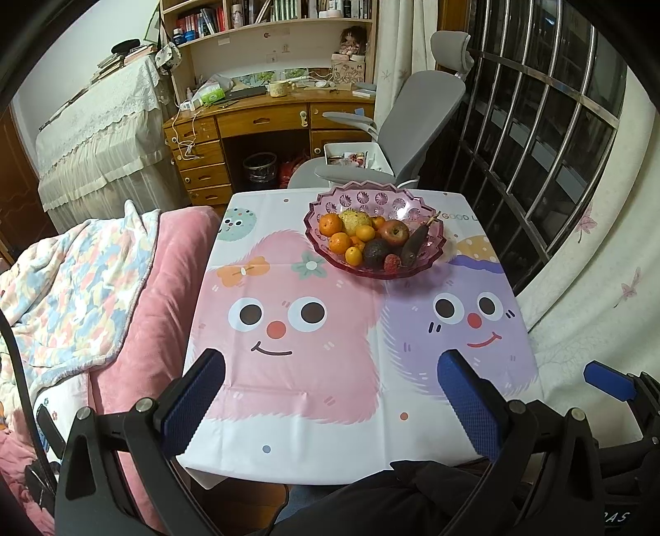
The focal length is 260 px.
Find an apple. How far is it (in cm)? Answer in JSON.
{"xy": [395, 231], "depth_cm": 48.1}
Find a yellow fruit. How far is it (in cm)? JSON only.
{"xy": [354, 255], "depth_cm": 44.1}
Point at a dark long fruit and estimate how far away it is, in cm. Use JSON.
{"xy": [423, 233], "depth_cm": 46.4}
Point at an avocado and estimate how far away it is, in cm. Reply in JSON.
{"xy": [374, 254], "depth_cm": 42.5}
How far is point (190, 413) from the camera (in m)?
0.075
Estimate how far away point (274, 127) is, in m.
1.118
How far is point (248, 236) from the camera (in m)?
0.550
